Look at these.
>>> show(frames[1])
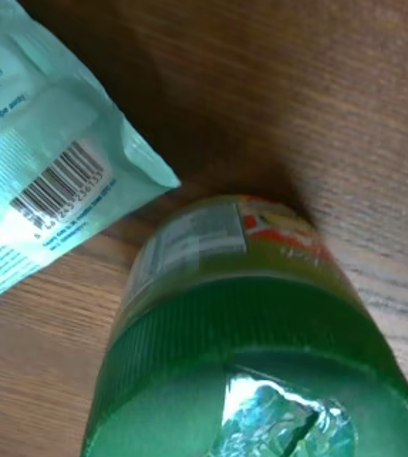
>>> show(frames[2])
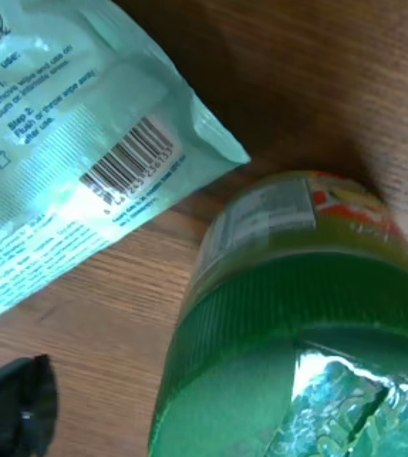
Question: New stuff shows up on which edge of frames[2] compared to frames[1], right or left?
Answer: left

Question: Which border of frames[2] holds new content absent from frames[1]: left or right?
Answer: left

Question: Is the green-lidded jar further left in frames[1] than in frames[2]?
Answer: yes

